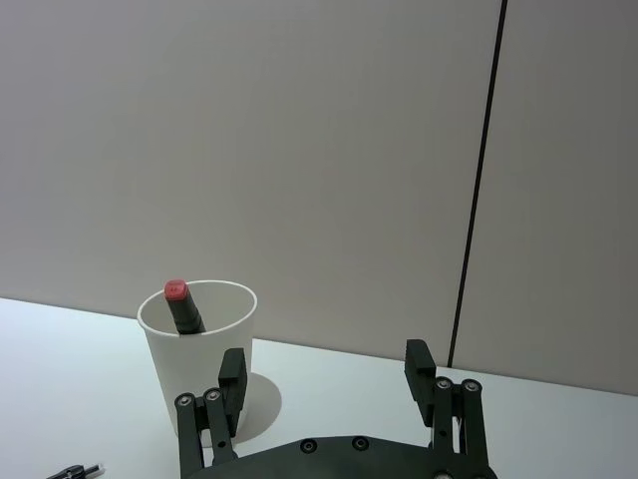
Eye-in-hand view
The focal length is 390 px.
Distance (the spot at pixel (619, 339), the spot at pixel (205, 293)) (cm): 39.8
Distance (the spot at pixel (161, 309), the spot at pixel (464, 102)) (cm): 30.6
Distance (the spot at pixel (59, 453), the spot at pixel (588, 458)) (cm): 42.9
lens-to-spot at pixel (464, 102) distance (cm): 32.9
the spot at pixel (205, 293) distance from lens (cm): 34.9
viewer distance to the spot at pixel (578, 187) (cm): 33.4
